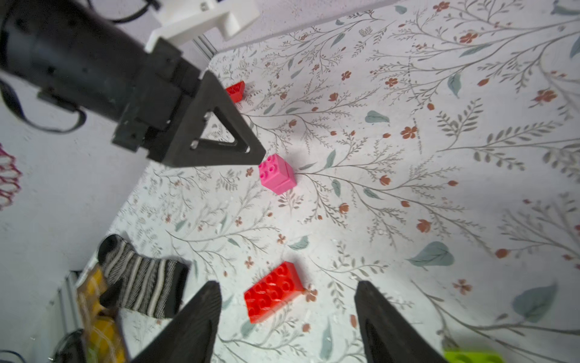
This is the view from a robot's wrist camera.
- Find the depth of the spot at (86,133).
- About 0.526 metres.
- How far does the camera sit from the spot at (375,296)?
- About 0.080 metres.
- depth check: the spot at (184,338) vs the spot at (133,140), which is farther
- The spot at (133,140).
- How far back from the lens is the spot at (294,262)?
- About 0.241 metres.
